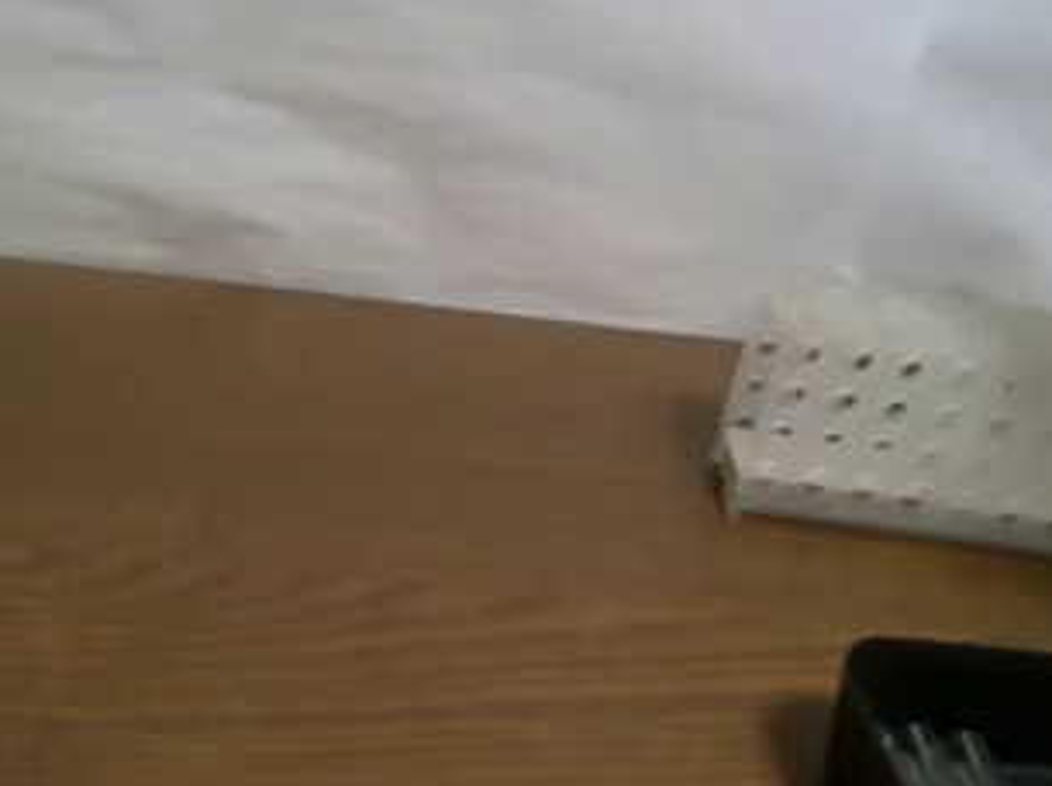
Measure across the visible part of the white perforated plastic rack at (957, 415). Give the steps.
True size ≈ 10.4 cm
Opposite edges: (959, 539), (975, 302)
Size in pixels = sqrt((975 - 959)^2 + (539 - 302)^2) = 238 px
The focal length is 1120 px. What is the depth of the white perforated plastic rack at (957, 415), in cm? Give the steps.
Distance from the camera = focal length * true size / size in pixels = 1120 * 10.4 / 238 = 48.9 cm
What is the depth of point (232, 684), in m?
0.36
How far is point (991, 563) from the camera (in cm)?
48.1
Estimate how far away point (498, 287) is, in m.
0.64
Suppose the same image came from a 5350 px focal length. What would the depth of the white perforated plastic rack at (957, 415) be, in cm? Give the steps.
Distance from the camera = focal length * true size / size in pixels = 5350 * 10.4 / 238 = 233.8 cm
